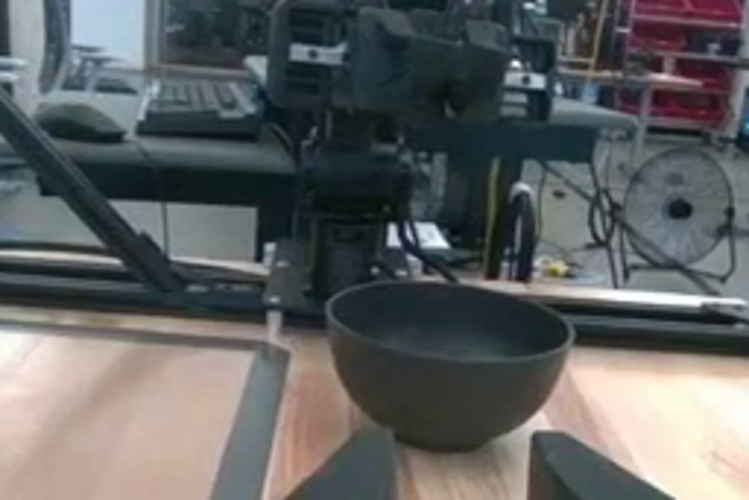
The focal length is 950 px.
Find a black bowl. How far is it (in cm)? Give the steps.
Pixel: (460, 393)
Endpoints: (333, 359), (561, 375)
Span in the image = sqrt((561 - 333)^2 + (375 - 359)^2) = 229 px
Real span: about 13.1 cm
Distance = focal length * real span / span in the image = 950 * 13.1 / 229 = 54.3 cm
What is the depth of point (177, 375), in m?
0.64
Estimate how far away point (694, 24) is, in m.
4.91
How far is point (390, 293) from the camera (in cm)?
66.2
